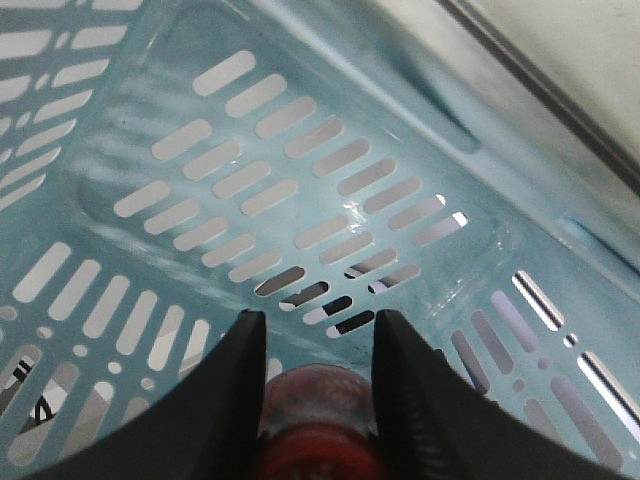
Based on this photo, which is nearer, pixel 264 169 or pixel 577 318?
pixel 577 318

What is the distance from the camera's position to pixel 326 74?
25.3cm

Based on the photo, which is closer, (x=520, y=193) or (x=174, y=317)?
(x=520, y=193)

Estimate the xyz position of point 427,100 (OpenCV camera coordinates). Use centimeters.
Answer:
(2.4, -2.9, 11.5)

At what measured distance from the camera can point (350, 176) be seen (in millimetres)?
277

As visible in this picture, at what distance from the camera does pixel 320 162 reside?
274 mm

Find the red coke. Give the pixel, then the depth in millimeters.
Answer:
(318, 448), 87 millimeters

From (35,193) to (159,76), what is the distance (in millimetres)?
88

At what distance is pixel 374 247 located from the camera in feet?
0.980

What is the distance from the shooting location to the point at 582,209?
119 mm

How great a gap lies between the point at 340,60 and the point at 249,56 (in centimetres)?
16.5

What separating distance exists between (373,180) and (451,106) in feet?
0.534

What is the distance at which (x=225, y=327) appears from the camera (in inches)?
12.37

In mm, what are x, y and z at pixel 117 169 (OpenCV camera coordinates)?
(-114, -31, 275)

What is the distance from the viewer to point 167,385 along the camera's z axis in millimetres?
262

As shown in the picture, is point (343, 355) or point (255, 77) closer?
point (255, 77)

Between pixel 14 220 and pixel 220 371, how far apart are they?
0.212 meters

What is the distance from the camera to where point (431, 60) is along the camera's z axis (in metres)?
0.131
